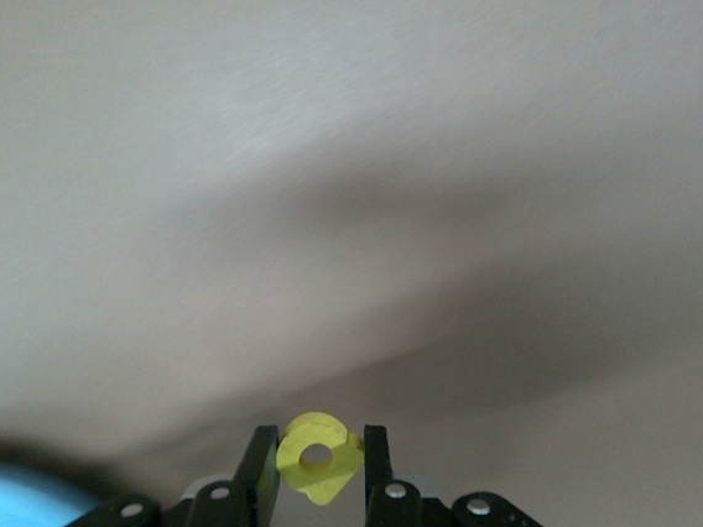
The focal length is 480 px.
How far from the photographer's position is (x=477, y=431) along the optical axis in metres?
0.181

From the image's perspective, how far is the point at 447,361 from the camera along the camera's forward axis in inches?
6.90

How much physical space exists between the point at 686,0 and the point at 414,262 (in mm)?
116

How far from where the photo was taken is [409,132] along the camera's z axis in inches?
6.23

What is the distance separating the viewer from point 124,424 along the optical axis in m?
0.182

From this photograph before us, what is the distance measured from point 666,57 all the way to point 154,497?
24.2cm

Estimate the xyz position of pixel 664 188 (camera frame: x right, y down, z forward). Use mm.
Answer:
(105, -25, 161)

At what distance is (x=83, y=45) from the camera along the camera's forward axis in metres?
0.154

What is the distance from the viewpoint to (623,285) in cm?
16.8

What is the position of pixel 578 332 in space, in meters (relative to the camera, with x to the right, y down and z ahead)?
(0.082, 0.025, 0.172)

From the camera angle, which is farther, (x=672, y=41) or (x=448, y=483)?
(x=448, y=483)

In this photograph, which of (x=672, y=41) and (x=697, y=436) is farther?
(x=697, y=436)

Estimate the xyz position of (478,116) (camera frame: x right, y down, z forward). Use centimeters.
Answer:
(4.1, -4.8, 15.7)

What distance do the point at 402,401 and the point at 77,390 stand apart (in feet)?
0.405

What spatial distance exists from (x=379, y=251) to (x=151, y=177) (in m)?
0.082

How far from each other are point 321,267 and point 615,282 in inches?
4.08

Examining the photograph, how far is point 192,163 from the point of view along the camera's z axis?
6.36 inches

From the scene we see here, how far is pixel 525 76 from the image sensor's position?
0.154 m

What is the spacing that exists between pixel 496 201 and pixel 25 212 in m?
0.163

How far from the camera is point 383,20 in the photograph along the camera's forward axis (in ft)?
0.496
